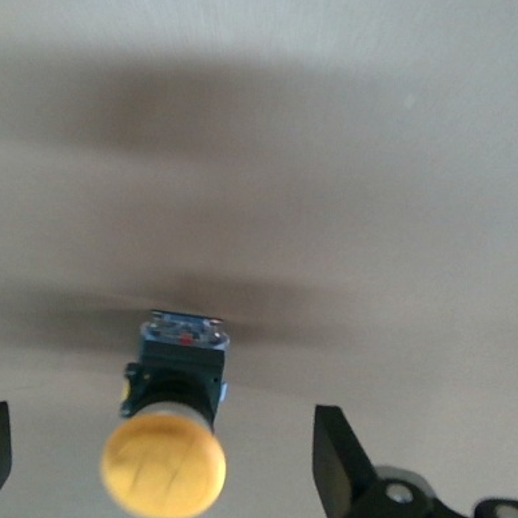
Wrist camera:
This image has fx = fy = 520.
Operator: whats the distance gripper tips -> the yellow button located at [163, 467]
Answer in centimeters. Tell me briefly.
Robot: Right now, the yellow button located at [163, 467] is 1.5cm from the gripper tips.
